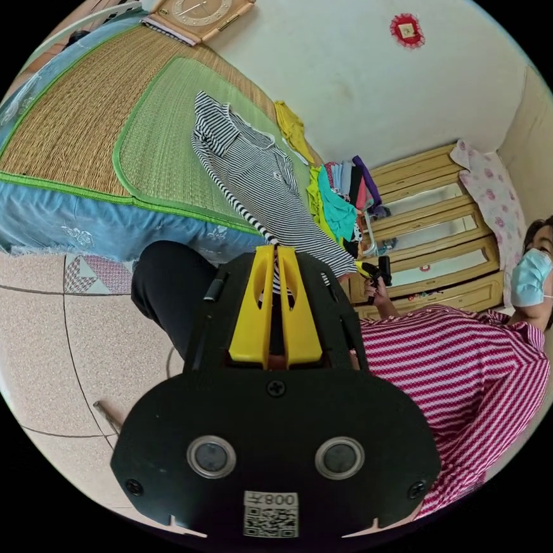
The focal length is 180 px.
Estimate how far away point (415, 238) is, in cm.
195.2
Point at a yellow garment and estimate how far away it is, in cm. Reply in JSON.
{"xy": [289, 125], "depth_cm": 127.2}
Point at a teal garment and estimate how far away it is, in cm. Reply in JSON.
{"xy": [340, 215], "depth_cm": 156.1}
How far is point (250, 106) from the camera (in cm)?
92.0
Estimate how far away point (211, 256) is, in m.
0.752
